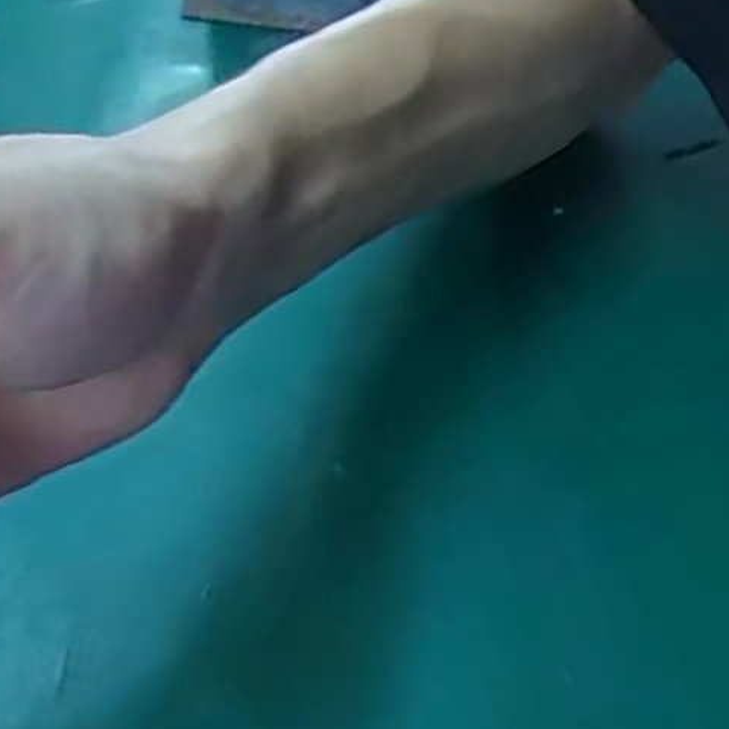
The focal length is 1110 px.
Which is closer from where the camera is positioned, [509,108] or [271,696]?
[271,696]

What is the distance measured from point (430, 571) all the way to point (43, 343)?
0.543ft

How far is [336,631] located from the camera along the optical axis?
11.19 inches

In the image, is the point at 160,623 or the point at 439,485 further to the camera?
the point at 439,485

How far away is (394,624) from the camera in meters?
0.288

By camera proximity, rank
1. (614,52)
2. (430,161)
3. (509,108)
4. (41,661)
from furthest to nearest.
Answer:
(614,52) > (509,108) > (430,161) > (41,661)

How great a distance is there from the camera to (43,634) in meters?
0.264

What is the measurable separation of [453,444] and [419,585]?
0.048 m

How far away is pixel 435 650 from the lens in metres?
0.285

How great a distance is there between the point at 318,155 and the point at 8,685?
0.142 m

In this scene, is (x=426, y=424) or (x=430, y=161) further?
(x=426, y=424)

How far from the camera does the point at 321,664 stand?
279mm

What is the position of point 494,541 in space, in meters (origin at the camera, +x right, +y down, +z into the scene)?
(0.036, 0.049, 0.308)

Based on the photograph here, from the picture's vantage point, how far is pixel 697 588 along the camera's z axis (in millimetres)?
304

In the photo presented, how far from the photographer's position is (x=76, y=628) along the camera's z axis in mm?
267

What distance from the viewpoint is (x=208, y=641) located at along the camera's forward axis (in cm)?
27.7

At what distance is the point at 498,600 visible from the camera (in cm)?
29.6

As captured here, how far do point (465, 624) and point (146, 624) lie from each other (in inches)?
3.24

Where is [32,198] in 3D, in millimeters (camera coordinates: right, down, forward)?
(-46, -23, 155)

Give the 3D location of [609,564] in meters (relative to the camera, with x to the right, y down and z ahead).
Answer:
(0.067, 0.055, 0.307)

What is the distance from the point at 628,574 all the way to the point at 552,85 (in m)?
0.145

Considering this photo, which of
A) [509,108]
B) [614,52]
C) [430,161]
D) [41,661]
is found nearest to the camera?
[41,661]

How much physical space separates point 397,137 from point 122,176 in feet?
0.352
